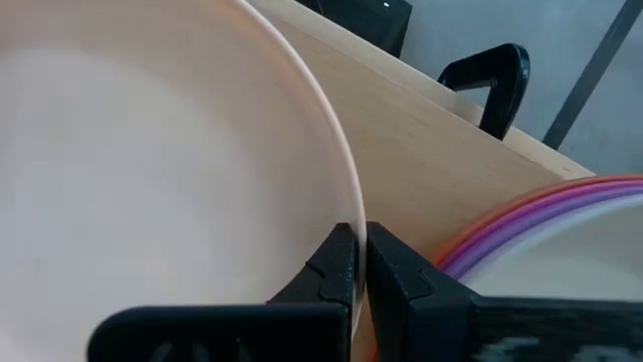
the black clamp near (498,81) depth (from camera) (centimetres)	26
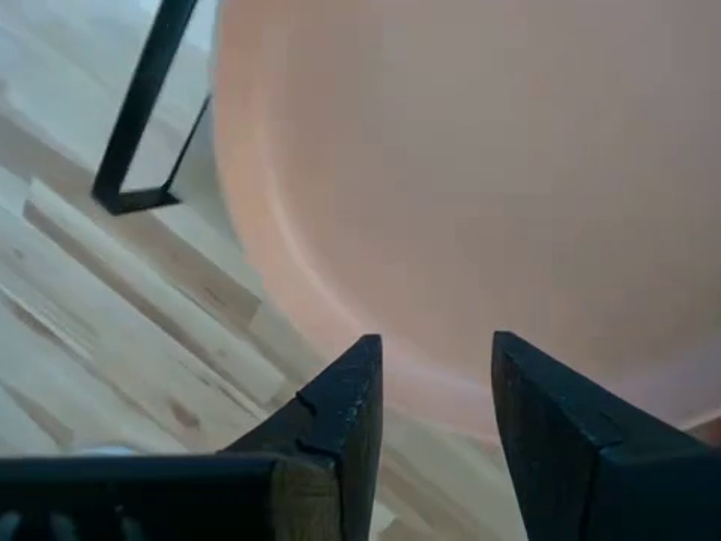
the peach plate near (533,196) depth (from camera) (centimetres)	16
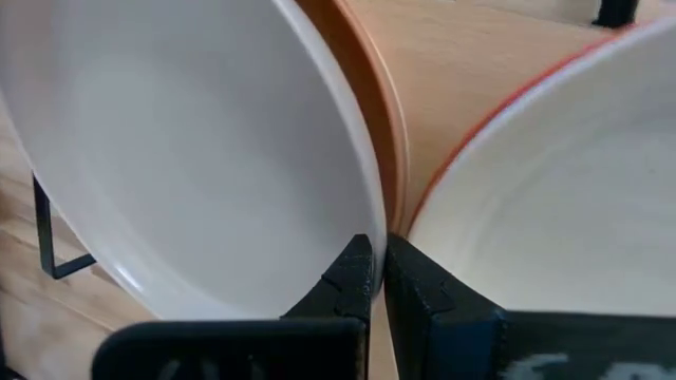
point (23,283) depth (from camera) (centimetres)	55
